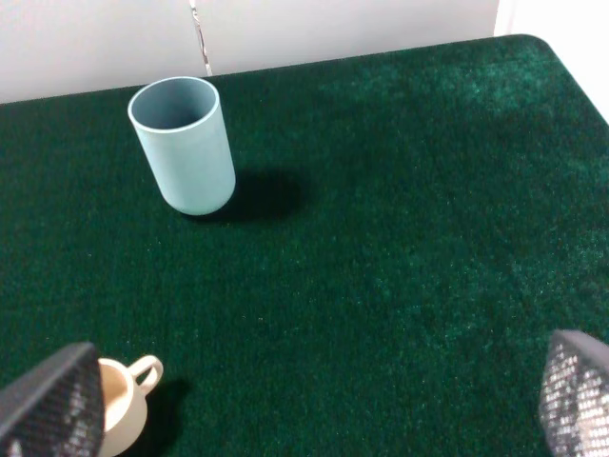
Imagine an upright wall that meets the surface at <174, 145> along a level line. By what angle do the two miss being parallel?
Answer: 3 degrees.
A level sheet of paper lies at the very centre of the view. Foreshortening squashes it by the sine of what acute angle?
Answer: 49 degrees.
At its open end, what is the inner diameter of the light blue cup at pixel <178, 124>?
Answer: 2.6 inches.
